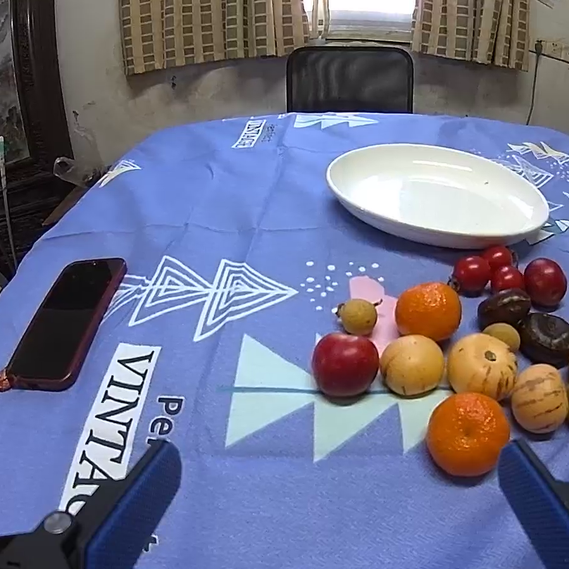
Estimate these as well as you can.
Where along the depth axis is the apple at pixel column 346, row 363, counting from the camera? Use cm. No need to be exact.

Looks like 22cm.

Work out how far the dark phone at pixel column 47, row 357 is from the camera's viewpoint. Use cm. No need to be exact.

The depth is 24cm.

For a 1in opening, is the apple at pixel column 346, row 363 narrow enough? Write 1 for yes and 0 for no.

0

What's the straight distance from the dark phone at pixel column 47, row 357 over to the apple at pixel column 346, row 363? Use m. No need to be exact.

approx 0.23m

